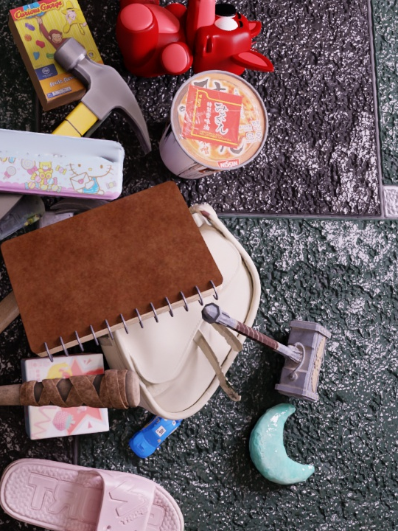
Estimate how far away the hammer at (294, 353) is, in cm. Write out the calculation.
Edges: (201, 310), (330, 335)
Actual size across the line of sight ≈ 15.2 cm
Apparent size = sqrt((330 - 201)^2 + (335 - 310)^2) = 131 px
Focal length ≈ 680 px
Depth = focal length * actual size / apparent size = 680 * 15.2 / 131 = 78.9 cm
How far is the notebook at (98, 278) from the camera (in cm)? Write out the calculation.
Edges: (16, 301), (200, 233)
Actual size across the line of sight ≈ 22.7 cm
Apparent size = sqrt((200 - 16)^2 + (301 - 233)^2) = 196 px
Depth = focal length * actual size / apparent size = 680 * 22.7 / 196 = 78.8 cm
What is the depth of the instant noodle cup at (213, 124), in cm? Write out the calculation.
Edges: (162, 134), (267, 134)
Actual size across the line of sight ≈ 13.5 cm
Apparent size = 267 - 162 = 105 px
Depth = focal length * actual size / apparent size = 680 * 13.5 / 105 = 87.4 cm
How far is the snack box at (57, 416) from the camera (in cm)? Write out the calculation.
Edges: (25, 418), (107, 410)
Actual size across the line of sight ≈ 10.0 cm
Apparent size = sqrt((107 - 25)^2 + (418 - 410)^2) = 82 px
Depth = focal length * actual size / apparent size = 680 * 10.0 / 82 = 82.9 cm
